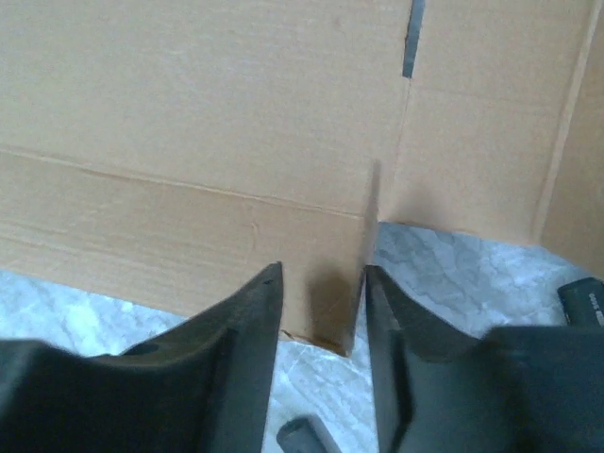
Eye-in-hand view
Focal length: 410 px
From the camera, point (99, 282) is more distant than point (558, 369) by 16.3 cm.
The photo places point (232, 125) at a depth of 19.6 cm.
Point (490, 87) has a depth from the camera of 16.6 cm.
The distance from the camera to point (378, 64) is 18.0 cm.
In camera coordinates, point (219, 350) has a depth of 7.8 cm.
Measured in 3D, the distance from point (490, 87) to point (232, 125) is 11.7 cm.
